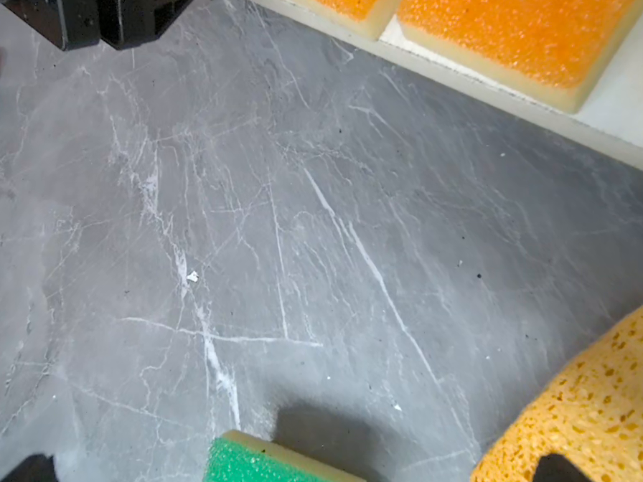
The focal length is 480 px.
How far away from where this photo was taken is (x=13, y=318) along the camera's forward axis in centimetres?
34.6

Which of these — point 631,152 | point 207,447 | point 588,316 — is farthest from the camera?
point 207,447

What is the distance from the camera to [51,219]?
0.348m

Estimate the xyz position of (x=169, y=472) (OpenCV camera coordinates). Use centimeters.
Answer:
(-8.6, 12.0, 27.7)

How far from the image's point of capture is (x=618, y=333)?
17.9cm

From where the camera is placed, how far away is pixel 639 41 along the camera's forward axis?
15.8cm

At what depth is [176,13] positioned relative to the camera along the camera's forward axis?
0.182m

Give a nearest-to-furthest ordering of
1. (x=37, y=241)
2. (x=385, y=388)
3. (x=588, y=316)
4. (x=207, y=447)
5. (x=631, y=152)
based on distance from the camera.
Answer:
(x=631, y=152)
(x=588, y=316)
(x=385, y=388)
(x=207, y=447)
(x=37, y=241)

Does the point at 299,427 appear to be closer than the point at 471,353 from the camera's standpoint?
No

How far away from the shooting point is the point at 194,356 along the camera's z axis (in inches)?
11.10

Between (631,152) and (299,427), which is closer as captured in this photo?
(631,152)

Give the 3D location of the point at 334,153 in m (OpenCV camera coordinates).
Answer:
(0.006, -0.046, 0.267)

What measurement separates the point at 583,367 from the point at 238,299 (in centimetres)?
17.1

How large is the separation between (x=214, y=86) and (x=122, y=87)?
0.083 m

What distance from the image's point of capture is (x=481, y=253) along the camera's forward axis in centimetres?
23.1

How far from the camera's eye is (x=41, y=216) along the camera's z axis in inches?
13.83

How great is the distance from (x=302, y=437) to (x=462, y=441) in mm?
78

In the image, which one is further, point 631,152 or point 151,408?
point 151,408

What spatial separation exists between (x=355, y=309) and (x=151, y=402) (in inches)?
5.38

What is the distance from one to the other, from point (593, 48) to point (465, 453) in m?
0.161

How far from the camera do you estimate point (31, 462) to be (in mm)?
90

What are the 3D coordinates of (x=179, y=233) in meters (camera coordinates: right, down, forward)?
(-0.090, -0.005, 0.300)

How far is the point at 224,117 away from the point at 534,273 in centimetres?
19.7
